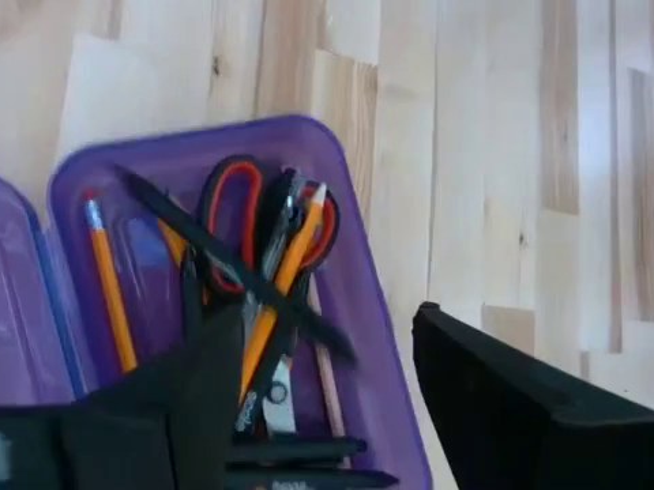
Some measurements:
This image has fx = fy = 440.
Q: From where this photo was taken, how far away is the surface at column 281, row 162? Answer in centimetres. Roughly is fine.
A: about 22 cm
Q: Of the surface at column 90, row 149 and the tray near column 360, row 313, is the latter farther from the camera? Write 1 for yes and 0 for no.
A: 1
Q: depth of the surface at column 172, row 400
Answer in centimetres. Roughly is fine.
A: about 6 cm
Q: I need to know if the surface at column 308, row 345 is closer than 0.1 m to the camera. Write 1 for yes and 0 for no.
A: 0
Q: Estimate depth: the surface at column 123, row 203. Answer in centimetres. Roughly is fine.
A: about 21 cm
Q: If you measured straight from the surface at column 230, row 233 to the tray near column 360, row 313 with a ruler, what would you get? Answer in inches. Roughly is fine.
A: about 3 in
